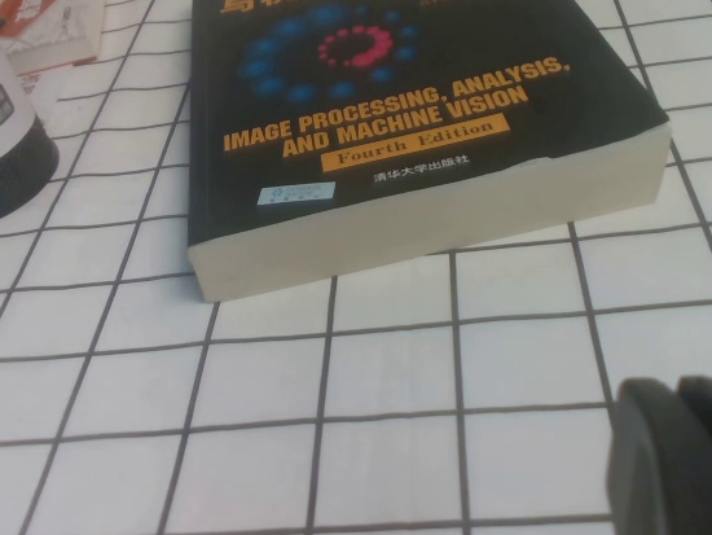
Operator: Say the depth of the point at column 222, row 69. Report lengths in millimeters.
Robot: Roughly 394 mm.
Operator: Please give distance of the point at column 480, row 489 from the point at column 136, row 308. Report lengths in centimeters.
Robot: Roughly 16.5 cm.
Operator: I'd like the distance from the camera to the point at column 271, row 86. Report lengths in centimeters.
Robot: Roughly 37.2 cm.
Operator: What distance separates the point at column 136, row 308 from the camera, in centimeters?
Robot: Roughly 32.6 cm.
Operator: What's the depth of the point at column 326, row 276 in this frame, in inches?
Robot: Roughly 12.5 in.
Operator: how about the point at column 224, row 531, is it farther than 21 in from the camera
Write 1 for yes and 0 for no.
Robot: 0
